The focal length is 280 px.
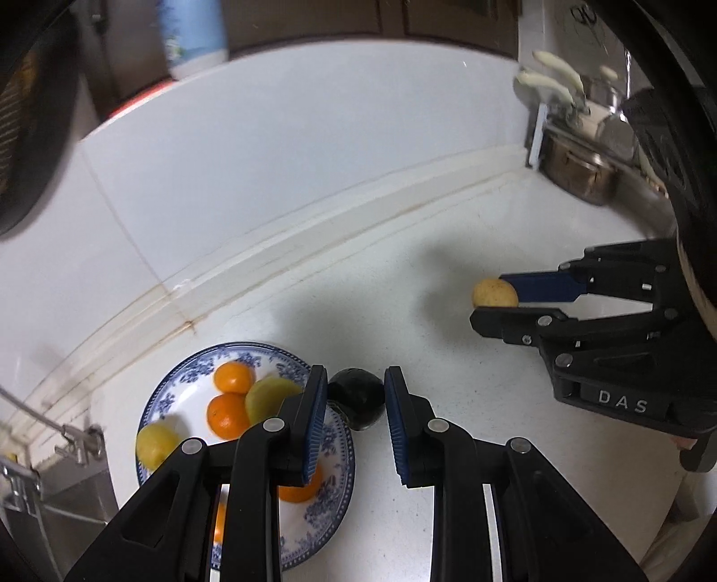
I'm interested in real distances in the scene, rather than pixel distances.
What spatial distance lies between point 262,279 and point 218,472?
0.28 meters

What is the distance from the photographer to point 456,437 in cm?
7.2

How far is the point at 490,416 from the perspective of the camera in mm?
201

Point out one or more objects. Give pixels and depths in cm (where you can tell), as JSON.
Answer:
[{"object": "blue-patterned plate", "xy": [179, 381], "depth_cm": 23.4}, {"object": "dark round fruit", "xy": [357, 399], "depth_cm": 12.3}, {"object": "metal pot", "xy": [578, 170]}]

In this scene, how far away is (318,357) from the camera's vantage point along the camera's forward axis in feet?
0.84

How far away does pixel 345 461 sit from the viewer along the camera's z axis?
18.2 centimetres

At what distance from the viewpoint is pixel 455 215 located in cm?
37.7

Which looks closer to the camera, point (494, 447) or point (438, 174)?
point (494, 447)

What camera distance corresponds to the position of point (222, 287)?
294 millimetres

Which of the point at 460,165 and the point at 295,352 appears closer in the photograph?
the point at 295,352

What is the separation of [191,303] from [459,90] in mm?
464

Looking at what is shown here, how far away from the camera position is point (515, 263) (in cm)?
30.8

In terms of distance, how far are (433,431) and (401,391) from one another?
0.03m

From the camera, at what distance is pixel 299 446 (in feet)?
0.24

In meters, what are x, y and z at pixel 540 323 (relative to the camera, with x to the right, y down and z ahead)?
(0.083, 0.009, 0.103)

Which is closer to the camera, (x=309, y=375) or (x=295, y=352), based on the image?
(x=309, y=375)

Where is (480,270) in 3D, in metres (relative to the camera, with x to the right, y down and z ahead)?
(0.151, -0.041, 0.305)

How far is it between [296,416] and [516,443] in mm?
73
